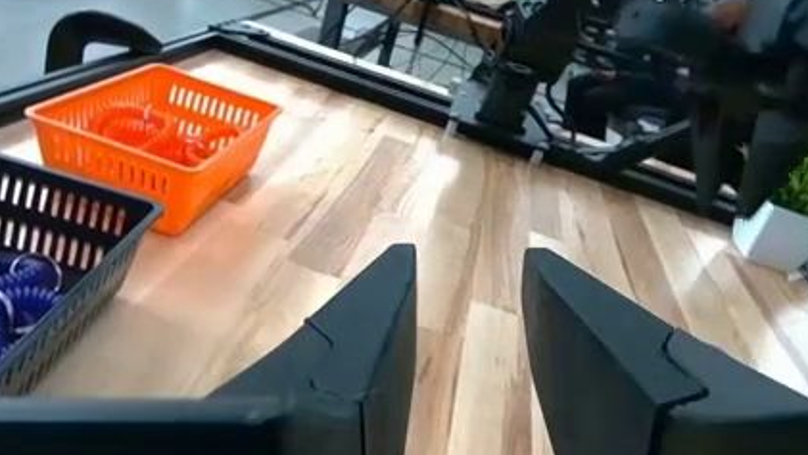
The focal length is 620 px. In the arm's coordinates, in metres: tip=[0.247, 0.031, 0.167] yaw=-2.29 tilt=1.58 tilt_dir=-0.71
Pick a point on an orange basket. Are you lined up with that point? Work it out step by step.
Orange basket: at (154, 137)
Going straight down, the gripper lands: below the picture
Gap right in the picture ≈ -0.185 m
Gap up in the picture ≈ 0.345 m
Picture right, in the arm's axes = (cos(yaw), sin(yaw)) = (cos(-2.29), sin(-2.29)) = (-0.659, -0.752)
Picture up, in the arm's axes = (-sin(yaw), cos(yaw)) = (0.752, -0.659)
Move = gap right × picture right + gap up × picture up = -0.185 × (-0.659, -0.752) + 0.345 × (0.752, -0.659) = (0.381, -0.088) m
Target = tip + move = (0.247, 0.031) + (0.381, -0.088) = (0.628, -0.057) m
Length of the move = √(0.381² + (-0.088)²) = 0.391 m
Lined up (within 0.02 m)? 0.391 ≥ 0.02, so no
